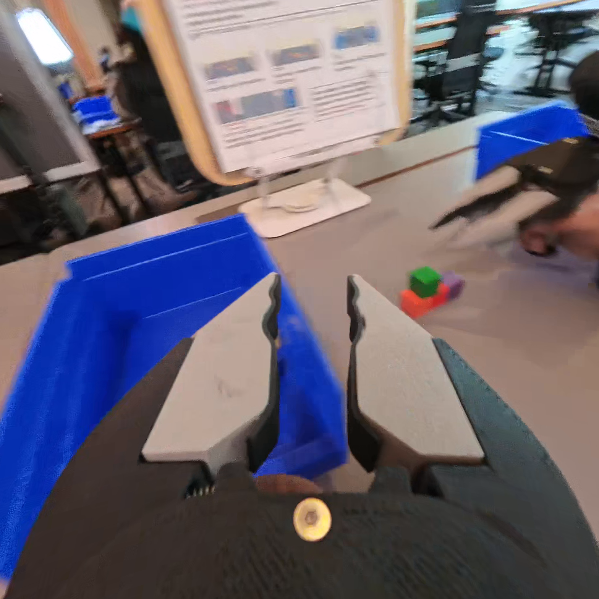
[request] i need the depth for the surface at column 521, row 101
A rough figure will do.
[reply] 3.50 m
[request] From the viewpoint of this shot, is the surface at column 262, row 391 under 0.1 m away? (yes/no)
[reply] Yes
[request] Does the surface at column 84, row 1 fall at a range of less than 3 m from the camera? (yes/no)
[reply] No
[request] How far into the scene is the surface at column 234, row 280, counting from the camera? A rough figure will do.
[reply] 0.44 m
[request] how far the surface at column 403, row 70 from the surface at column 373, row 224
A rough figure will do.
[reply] 0.22 m
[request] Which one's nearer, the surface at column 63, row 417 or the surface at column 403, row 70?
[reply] The surface at column 63, row 417
